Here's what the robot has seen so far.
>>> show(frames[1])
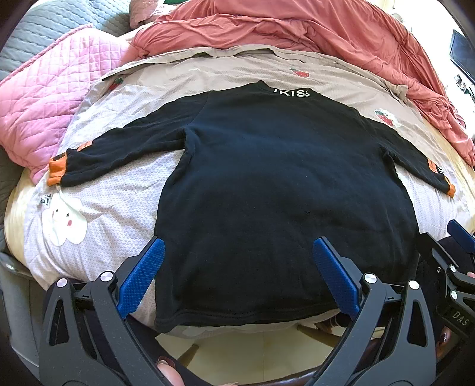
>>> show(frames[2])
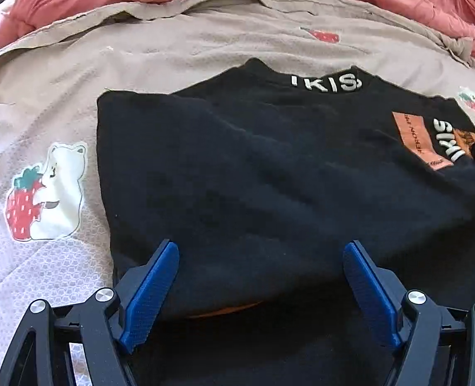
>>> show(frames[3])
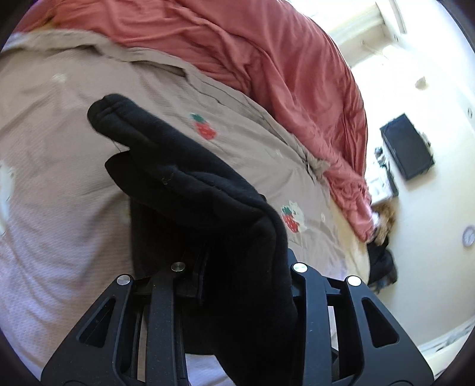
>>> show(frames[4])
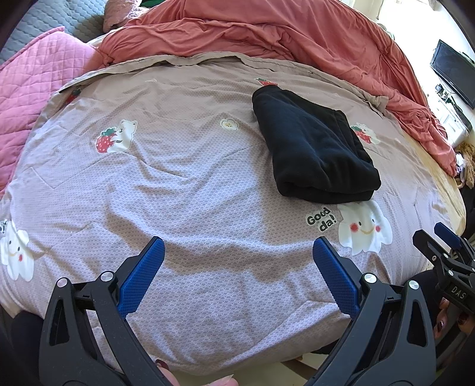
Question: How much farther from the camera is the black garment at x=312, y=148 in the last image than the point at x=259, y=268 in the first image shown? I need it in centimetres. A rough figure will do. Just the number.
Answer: 4

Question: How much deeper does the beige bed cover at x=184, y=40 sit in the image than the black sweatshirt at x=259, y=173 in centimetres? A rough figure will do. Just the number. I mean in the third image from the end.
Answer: 14

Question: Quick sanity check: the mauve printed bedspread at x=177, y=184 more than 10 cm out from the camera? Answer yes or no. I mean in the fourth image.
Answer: Yes.

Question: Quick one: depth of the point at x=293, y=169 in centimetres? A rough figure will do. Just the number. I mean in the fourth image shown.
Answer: 21

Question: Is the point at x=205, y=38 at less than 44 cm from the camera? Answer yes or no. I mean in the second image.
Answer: Yes.

